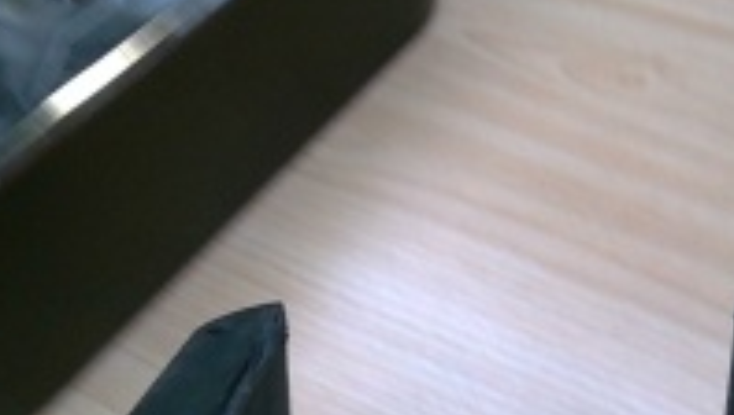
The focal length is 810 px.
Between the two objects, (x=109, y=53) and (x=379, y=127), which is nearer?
(x=109, y=53)

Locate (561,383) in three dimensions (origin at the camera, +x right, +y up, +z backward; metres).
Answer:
(0.049, -0.044, -0.196)

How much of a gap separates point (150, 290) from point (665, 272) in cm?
14.2

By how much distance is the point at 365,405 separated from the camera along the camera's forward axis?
0.199 m

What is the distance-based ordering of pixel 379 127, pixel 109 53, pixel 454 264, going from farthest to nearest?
pixel 379 127 → pixel 454 264 → pixel 109 53

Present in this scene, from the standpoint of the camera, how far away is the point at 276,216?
246 mm

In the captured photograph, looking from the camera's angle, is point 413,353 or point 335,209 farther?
point 335,209

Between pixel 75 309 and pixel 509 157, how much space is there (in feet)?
0.432

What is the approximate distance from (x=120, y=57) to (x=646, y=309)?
0.474ft

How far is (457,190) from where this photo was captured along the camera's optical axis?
244mm

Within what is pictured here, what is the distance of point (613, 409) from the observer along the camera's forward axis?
189 mm

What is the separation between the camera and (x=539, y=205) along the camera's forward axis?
236 millimetres

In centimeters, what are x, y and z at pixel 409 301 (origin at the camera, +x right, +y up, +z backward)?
(1.2, -2.6, -21.9)

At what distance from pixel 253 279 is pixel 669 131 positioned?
0.443ft

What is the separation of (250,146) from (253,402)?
6.38 inches

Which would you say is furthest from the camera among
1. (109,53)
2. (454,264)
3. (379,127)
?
(379,127)

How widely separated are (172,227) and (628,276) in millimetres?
125

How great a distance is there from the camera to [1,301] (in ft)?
0.621

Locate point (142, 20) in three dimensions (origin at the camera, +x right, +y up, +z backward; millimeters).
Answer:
(-57, 48, -221)

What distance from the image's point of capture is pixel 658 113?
255mm

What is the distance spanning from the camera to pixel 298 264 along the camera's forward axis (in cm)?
23.3

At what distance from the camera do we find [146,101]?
202mm

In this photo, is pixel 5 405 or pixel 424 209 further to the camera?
pixel 424 209
